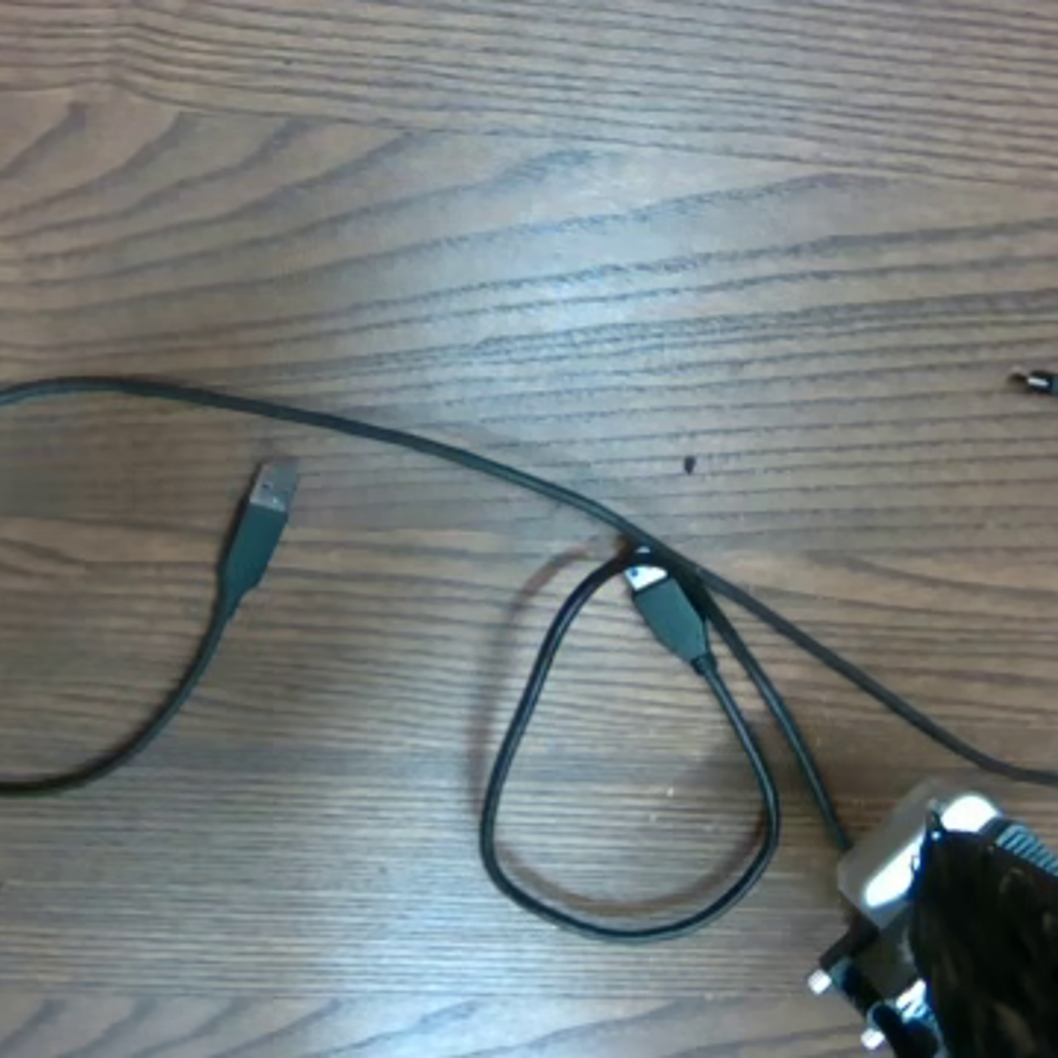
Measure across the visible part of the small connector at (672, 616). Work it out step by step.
True span ≈ 4.0 cm
Edges: (632, 563), (705, 659)
Apparent span = sqrt((705 - 632)^2 + (659 - 563)^2) = 121 px
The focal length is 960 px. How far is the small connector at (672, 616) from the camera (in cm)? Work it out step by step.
Distance from the camera = focal length * true span / apparent span = 960 * 4.0 / 121 = 31.7 cm
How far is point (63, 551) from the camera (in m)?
0.29
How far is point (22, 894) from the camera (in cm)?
31.0
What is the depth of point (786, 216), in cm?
29.5
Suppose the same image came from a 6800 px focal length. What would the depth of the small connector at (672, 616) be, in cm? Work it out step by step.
Distance from the camera = focal length * true span / apparent span = 6800 * 4.0 / 121 = 224.8 cm
